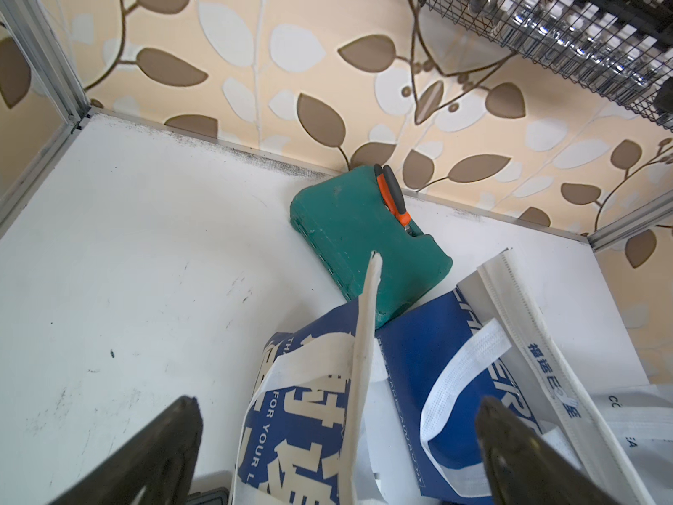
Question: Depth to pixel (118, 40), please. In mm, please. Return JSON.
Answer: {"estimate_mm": 426}

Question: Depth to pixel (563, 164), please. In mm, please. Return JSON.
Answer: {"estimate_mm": 557}

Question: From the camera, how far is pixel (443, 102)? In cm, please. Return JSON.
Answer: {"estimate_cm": 47.0}

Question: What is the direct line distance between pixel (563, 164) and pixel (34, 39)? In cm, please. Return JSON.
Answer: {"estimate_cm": 89.8}

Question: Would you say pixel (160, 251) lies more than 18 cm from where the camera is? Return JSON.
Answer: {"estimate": true}

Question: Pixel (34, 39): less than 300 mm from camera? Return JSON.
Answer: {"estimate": false}

